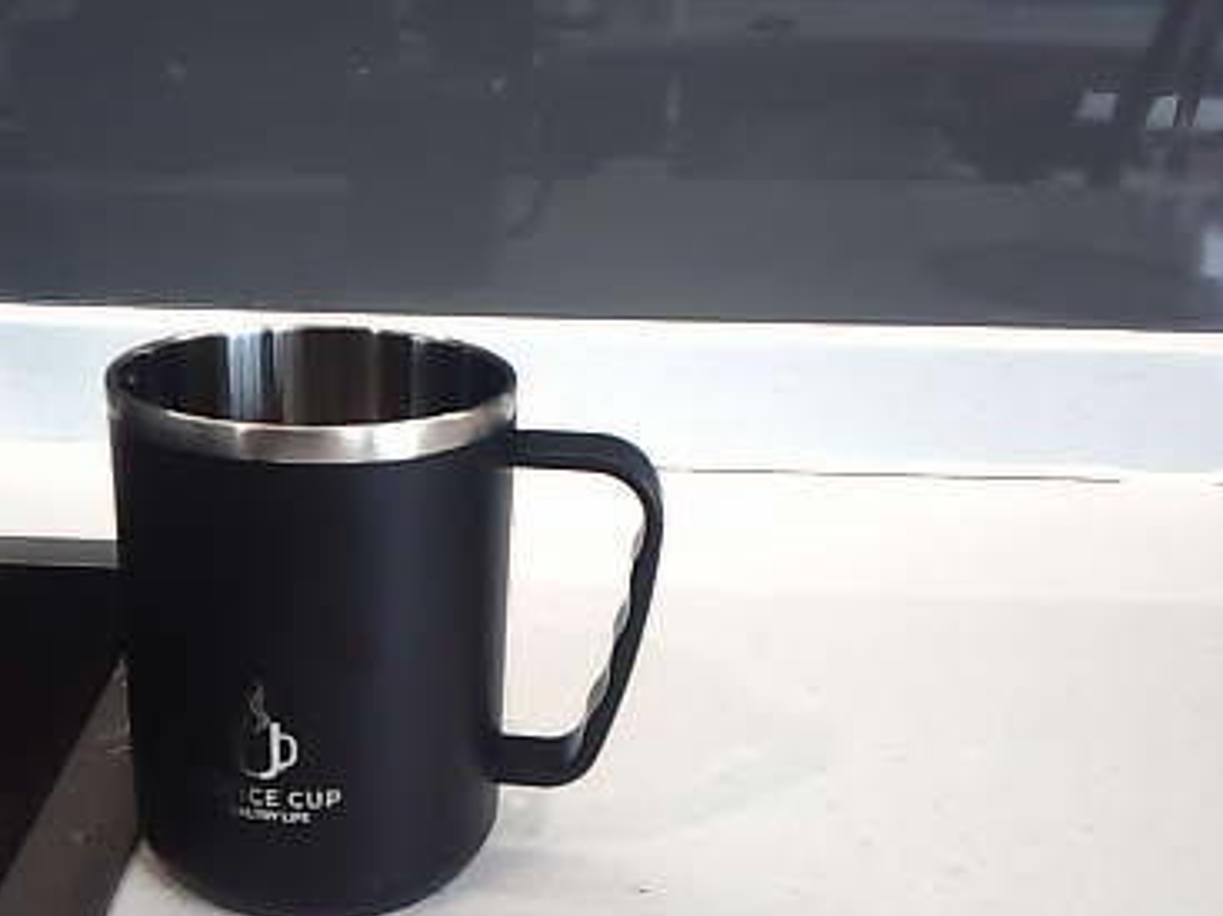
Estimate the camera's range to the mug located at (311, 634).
28.9 centimetres
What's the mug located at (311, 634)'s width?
11.1 centimetres
